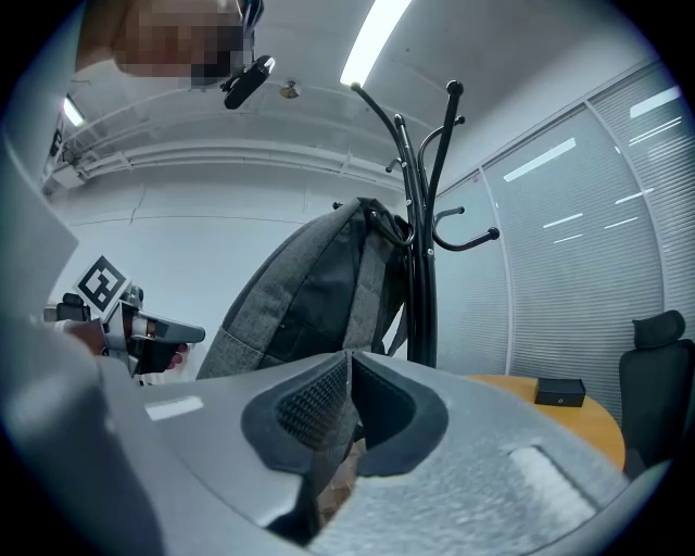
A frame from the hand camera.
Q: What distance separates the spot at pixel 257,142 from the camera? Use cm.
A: 121.2
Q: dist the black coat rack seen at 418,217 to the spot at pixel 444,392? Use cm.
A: 27.0
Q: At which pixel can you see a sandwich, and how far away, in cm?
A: Not in the image
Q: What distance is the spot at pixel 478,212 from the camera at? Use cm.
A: 116.5
